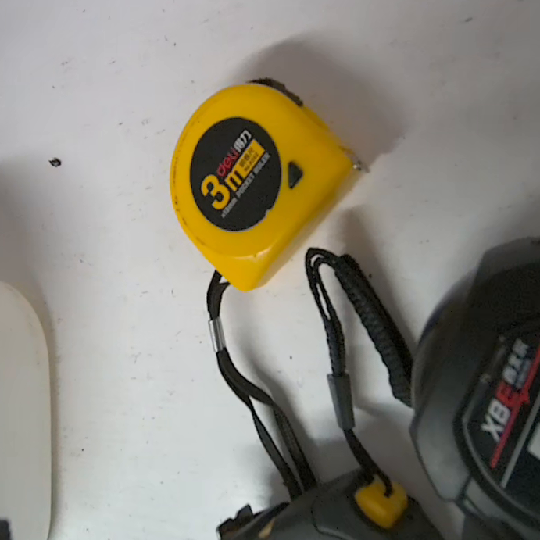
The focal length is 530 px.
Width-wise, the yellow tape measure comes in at 2.3 inches.
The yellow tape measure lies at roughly 6.7 inches from the camera.
